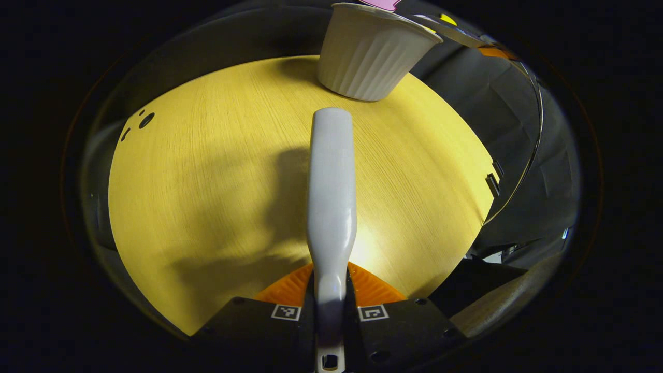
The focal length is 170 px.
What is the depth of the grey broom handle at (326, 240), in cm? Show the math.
Real span ≈ 2.7 cm
Edge pixels: (307, 240), (354, 240)
Apparent span = 354 - 307 = 47 px
Depth = focal length · real span / apparent span = 170 · 2.7 / 47 = 9.8 cm
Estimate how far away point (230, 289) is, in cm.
11.8
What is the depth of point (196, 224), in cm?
13.1
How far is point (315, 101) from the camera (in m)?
0.204
